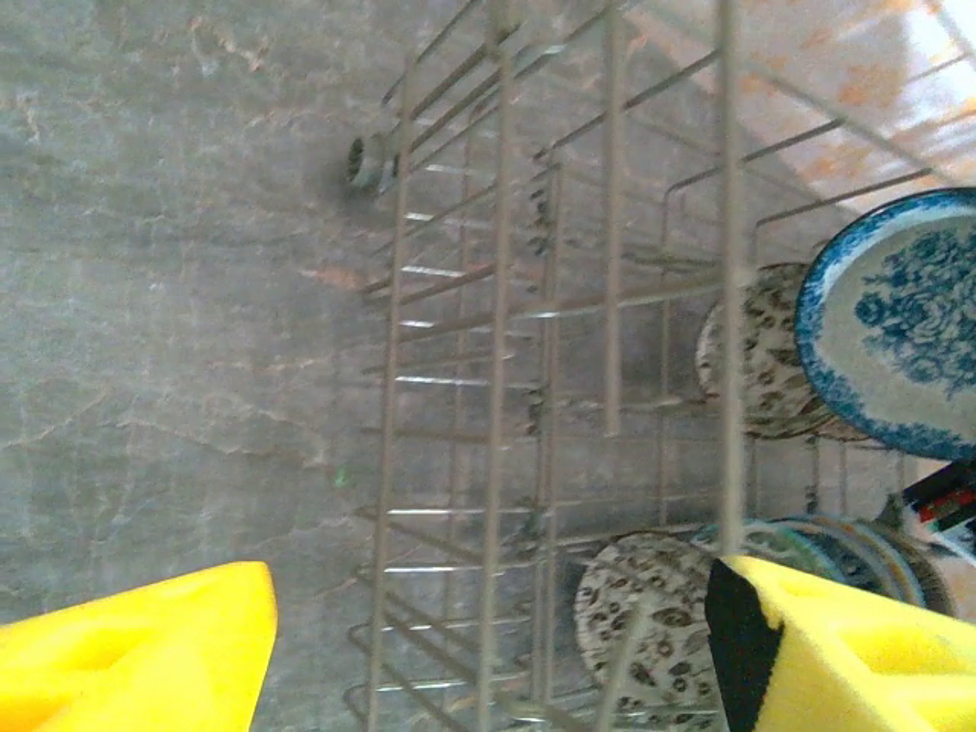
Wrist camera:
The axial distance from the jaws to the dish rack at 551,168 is 38.0 cm.
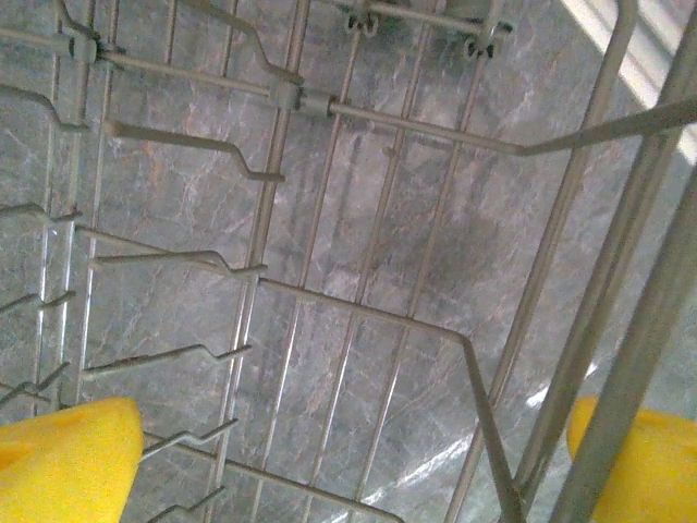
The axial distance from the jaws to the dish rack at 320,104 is 13.1 cm.
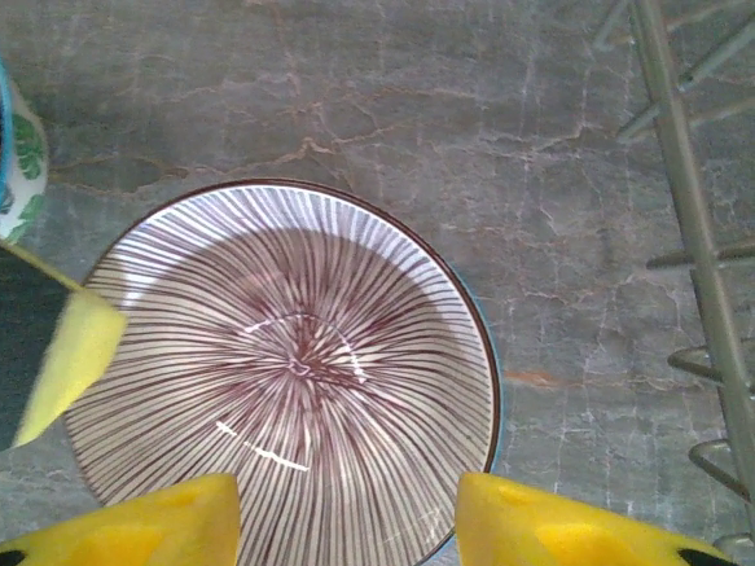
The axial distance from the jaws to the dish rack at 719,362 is 8.5 cm.
